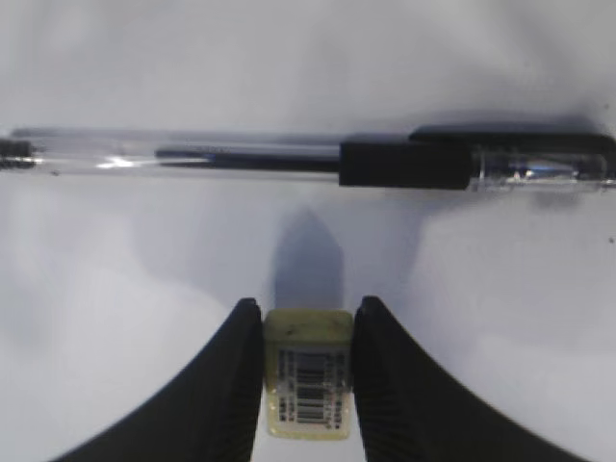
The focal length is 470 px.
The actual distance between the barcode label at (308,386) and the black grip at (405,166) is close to 57 millimetres.
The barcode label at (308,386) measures 17 millimetres across.
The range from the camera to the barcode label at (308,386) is 114 millimetres.
